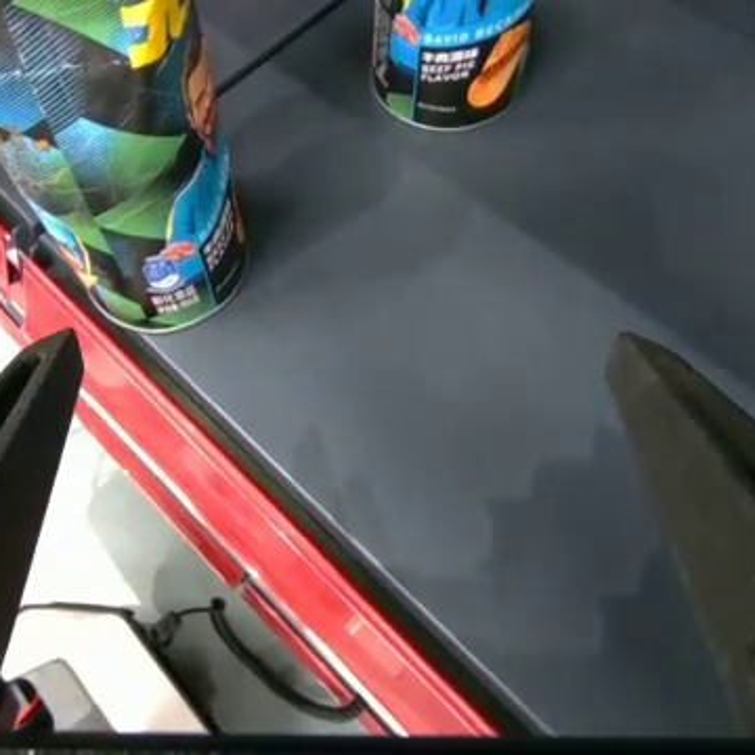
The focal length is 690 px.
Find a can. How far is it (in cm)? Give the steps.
Pixel: (451, 42)
Endpoints: (374, 65), (525, 65)
Size in the image = 525 − 374 = 151 px
True size ≈ 6.0 cm
Depth = focal length × true size / size in the image = 690 × 6.0 / 151 = 27.4 cm
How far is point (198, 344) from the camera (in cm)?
26.1
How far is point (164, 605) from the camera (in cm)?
109.5
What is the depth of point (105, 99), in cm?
16.2
